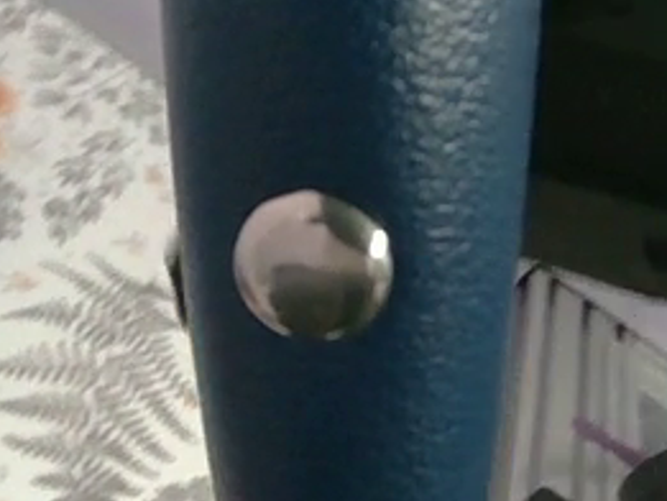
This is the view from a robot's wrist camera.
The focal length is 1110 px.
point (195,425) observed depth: 50.6 cm.
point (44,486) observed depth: 43.9 cm.
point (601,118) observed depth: 18.8 cm.
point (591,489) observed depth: 64.0 cm.
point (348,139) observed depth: 4.5 cm.
